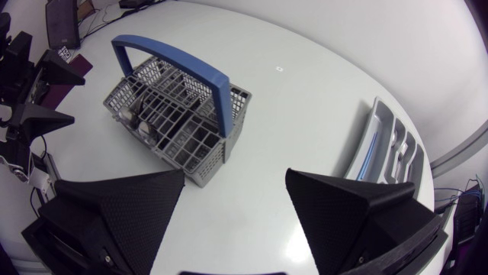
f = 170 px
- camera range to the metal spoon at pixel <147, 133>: 7.7 in.
